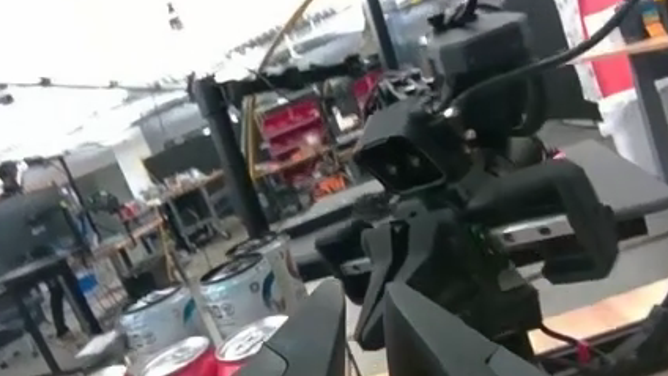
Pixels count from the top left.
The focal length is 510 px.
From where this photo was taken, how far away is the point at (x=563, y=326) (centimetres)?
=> 68.1 cm
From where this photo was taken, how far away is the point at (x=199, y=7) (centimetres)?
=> 419.1 cm
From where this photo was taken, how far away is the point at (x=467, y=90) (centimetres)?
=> 32.6 cm
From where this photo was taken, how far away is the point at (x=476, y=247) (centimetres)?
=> 27.3 cm
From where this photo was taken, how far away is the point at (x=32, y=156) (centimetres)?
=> 454.7 cm
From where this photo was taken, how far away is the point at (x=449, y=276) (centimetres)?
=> 27.5 cm
